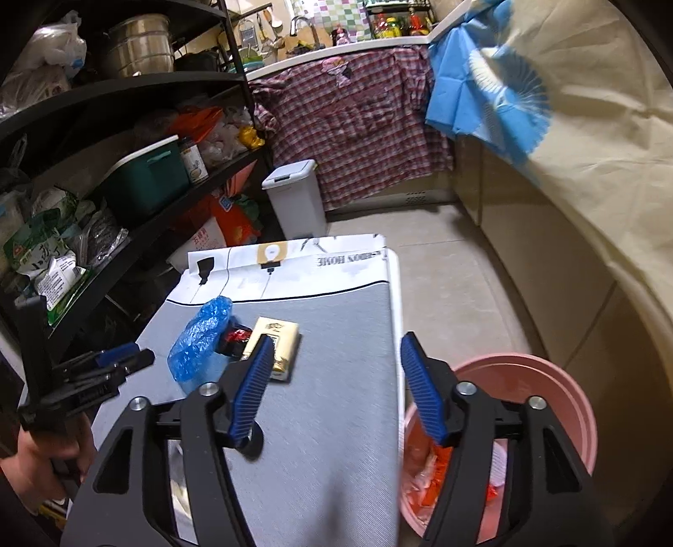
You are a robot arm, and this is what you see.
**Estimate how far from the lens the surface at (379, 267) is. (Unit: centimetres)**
Its depth is about 38.4 centimetres.

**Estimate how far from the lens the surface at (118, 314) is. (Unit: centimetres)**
Its depth is about 47.5 centimetres.

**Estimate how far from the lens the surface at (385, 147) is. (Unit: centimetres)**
Its depth is about 100.2 centimetres.

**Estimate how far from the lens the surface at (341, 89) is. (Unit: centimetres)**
Its depth is about 86.3 centimetres.

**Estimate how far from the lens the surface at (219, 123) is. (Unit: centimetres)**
Its depth is about 86.0 centimetres.

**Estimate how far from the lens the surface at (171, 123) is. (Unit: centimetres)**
Its depth is about 59.1 centimetres.

